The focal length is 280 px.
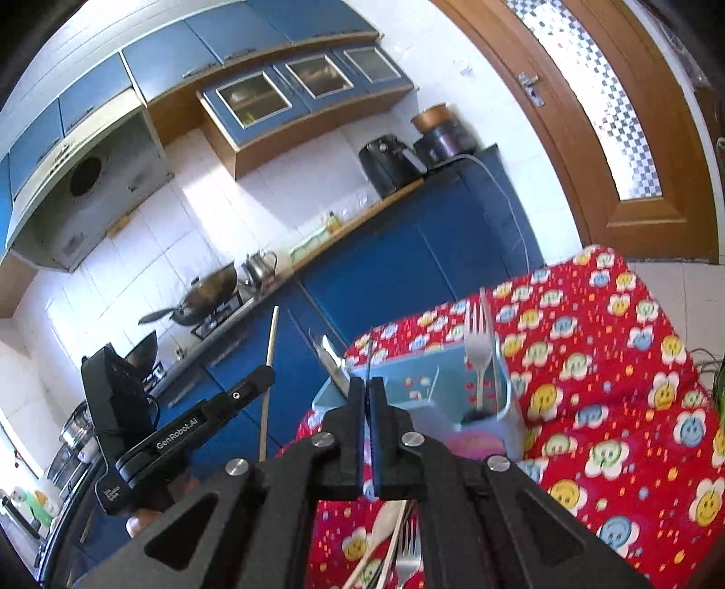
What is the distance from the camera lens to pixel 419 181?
3.113ft

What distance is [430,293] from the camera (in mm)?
1023

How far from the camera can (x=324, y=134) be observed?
1299mm

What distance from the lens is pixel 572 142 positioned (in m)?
0.811

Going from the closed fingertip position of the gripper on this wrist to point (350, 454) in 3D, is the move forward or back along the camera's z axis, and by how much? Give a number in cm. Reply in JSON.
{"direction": "back", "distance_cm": 5.3}

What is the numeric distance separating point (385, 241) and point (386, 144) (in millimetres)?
568

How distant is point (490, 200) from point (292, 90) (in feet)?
3.493

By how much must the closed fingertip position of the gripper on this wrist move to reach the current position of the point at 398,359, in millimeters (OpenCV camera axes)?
(33, 8, 142)

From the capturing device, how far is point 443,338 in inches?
17.30

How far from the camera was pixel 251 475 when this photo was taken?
0.062 m

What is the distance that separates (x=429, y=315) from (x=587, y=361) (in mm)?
335

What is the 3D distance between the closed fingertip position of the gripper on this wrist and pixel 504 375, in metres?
0.135

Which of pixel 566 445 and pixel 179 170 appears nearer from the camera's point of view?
pixel 566 445

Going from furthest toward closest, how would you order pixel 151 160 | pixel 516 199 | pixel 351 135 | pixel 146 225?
pixel 351 135
pixel 516 199
pixel 146 225
pixel 151 160

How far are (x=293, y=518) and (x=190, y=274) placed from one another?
131.2cm

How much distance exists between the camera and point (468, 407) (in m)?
0.263

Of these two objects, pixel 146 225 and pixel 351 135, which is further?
pixel 351 135

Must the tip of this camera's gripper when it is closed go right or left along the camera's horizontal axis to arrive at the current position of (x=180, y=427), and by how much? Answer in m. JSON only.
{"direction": "left", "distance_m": 0.114}

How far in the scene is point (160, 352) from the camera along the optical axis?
103.1 centimetres

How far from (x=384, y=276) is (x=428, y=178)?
446mm

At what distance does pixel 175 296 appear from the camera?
1056 millimetres

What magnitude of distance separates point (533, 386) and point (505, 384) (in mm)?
77

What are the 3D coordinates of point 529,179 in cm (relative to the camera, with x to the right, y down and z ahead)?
(87.9, -71.9, 115.1)

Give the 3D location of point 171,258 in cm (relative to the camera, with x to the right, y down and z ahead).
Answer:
(-88.0, -26.0, 104.0)

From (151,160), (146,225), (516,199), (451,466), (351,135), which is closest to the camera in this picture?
(451,466)

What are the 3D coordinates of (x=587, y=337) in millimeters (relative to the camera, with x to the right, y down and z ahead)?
(260, 26, 243)
